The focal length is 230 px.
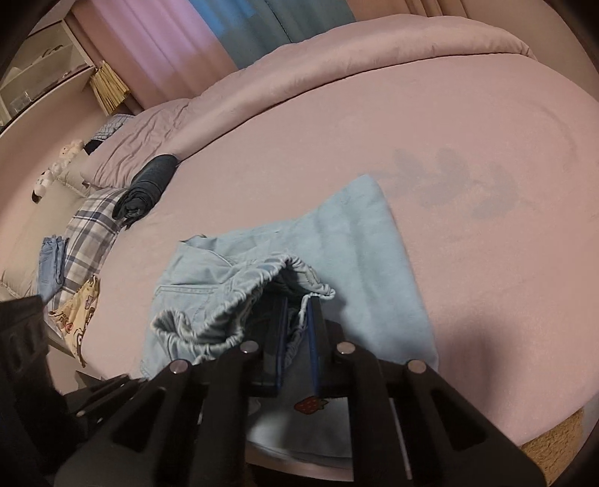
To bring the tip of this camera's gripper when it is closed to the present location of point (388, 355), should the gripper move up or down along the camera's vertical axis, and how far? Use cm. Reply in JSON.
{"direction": "down", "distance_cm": 2.8}

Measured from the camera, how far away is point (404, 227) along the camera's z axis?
16.5cm

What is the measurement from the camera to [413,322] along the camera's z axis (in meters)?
0.122

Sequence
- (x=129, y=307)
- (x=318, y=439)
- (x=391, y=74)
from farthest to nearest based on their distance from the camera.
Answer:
(x=391, y=74)
(x=129, y=307)
(x=318, y=439)

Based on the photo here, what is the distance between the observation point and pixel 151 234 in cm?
41.6

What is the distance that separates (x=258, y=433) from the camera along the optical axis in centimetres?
11.8

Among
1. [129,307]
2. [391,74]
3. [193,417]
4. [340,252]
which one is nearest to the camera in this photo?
[193,417]

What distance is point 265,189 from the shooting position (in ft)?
0.948

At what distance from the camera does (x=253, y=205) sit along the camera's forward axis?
0.280 meters

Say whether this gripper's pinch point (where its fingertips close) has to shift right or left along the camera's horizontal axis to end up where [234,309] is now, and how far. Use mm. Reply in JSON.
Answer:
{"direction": "left", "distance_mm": 34}

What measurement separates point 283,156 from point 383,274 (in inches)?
9.65

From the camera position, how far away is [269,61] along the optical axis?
2.599ft

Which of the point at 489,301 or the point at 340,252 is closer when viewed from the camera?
the point at 489,301

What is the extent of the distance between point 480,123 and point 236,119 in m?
0.581

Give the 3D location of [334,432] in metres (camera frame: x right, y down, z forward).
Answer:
(0.020, 0.111, 0.104)

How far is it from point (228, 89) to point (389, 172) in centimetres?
92.4

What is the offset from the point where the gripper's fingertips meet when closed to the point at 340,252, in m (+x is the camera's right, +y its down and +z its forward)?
(0.030, -0.032, 0.048)

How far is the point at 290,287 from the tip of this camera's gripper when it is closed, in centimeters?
1.5

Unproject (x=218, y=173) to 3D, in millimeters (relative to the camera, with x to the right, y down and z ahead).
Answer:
(-159, -141, 412)

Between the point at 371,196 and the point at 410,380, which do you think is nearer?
the point at 410,380

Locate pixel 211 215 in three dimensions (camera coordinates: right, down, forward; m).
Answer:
(-0.132, -0.046, 0.321)

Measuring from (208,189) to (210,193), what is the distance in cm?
2.2

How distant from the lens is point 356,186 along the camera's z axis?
0.681ft

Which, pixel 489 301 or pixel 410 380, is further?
pixel 489 301

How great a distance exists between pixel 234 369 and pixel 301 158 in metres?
0.280

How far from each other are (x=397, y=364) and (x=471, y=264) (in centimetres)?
9.9

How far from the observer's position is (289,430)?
11.4 centimetres
